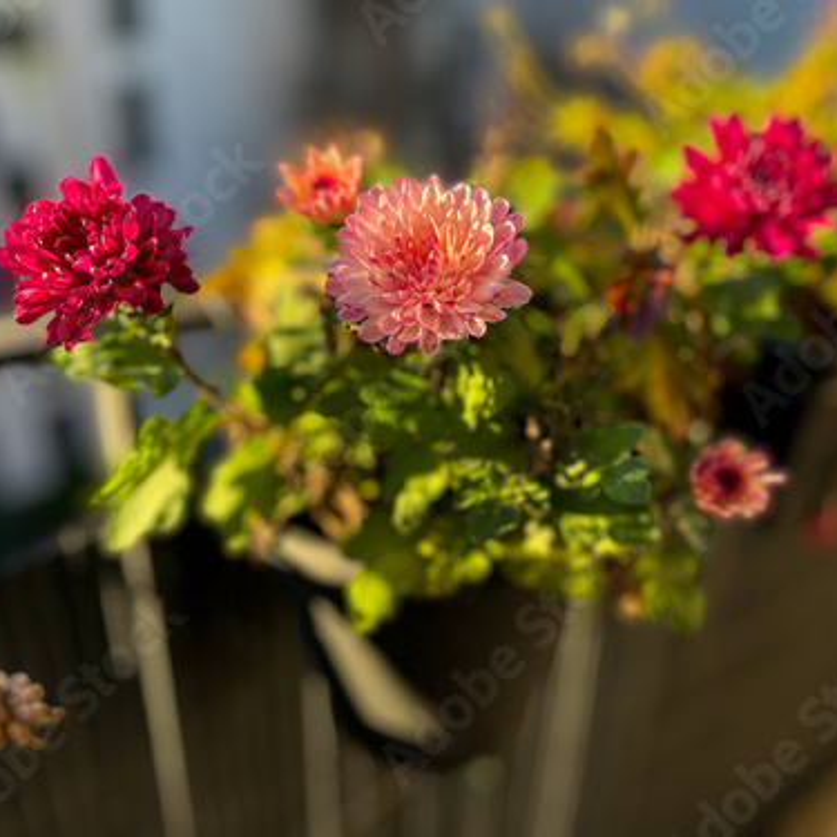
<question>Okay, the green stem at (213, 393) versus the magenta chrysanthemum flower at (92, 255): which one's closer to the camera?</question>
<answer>magenta chrysanthemum flower</answer>
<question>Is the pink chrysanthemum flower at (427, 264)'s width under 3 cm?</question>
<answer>no</answer>
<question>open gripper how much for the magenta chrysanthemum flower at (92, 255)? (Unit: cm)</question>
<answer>4.5</answer>
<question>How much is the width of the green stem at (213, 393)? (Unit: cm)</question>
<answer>0.5</answer>
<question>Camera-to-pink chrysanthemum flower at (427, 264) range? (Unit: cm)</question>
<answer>26.5</answer>
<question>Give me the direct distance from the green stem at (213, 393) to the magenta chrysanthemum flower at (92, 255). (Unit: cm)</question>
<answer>8.9</answer>
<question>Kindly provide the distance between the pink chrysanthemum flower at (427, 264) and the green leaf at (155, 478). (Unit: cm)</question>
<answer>13.7</answer>
